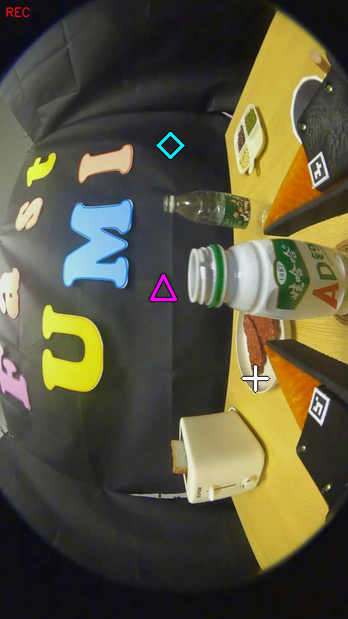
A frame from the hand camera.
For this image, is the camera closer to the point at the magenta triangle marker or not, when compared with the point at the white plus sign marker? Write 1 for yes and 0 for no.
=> 0
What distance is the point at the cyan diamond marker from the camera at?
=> 738 mm.
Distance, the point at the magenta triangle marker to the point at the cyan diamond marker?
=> 659 mm.
